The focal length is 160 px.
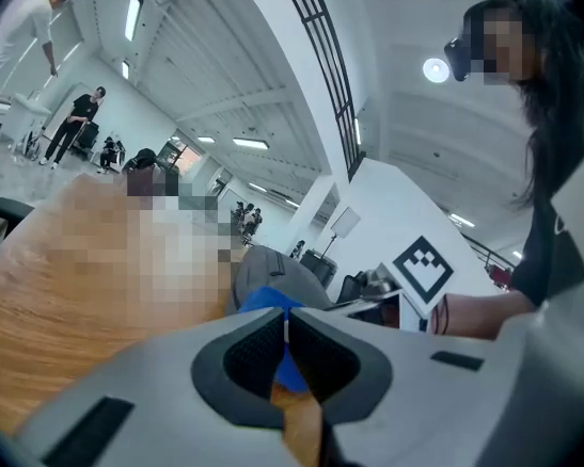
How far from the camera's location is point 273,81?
164.3cm

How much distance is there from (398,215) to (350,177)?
4.552 ft

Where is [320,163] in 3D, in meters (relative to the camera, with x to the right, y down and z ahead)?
(0.507, -1.215, 2.644)

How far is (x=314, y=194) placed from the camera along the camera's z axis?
277.9cm

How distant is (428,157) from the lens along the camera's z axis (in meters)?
3.680

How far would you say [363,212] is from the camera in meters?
3.064

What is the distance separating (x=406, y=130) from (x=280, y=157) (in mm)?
3570

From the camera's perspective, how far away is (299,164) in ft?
11.615

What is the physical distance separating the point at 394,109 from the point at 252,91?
139.37 inches

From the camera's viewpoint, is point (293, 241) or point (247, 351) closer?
point (247, 351)

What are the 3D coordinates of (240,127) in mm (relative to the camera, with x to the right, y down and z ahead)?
(-1143, -2393, 3114)

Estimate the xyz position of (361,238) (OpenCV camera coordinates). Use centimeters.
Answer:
(130.8, 9.6, 292.0)

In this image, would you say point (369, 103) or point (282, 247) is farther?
point (369, 103)

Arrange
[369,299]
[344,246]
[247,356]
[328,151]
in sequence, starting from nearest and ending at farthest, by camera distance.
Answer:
[247,356] < [369,299] < [328,151] < [344,246]

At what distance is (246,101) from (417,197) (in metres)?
3.613

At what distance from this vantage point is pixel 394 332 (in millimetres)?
66

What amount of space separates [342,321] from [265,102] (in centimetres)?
270.9

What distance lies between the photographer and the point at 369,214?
9.849 feet

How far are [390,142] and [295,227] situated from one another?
4.288 metres

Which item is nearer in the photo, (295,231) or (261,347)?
(261,347)

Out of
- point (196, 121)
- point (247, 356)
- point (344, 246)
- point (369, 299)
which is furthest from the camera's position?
point (196, 121)

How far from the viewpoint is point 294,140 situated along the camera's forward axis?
9.001 ft

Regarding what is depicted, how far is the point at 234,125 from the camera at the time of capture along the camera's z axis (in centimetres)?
312.1
